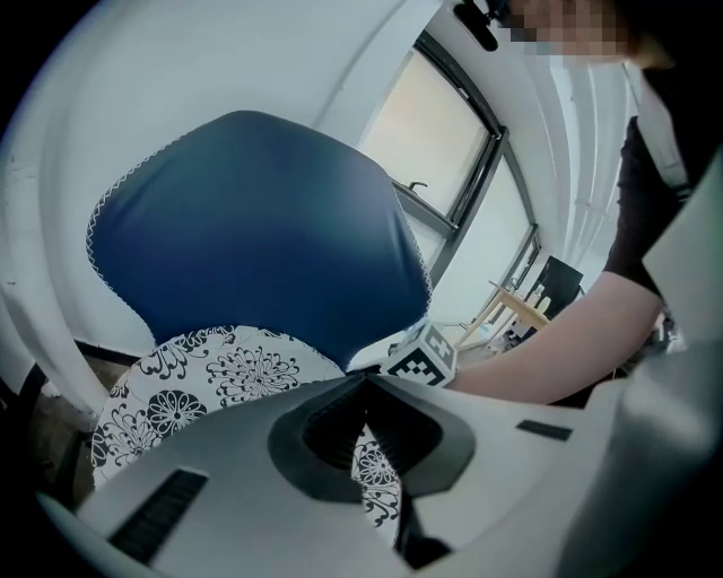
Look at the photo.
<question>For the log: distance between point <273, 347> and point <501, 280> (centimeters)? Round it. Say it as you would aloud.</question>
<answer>Two hundred seventy-four centimetres</answer>
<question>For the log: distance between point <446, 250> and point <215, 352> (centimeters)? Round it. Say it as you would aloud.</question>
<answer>One hundred twenty-three centimetres</answer>
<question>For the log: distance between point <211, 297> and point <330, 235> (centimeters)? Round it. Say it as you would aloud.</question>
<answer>Eighteen centimetres</answer>
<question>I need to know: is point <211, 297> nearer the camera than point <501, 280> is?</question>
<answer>Yes</answer>
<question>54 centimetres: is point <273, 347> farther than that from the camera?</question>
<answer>No</answer>
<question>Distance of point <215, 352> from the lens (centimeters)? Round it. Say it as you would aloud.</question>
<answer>Nineteen centimetres</answer>
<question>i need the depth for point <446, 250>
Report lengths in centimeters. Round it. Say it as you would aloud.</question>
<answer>One hundred seven centimetres</answer>
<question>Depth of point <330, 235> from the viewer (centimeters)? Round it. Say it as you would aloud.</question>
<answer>Twenty-two centimetres</answer>
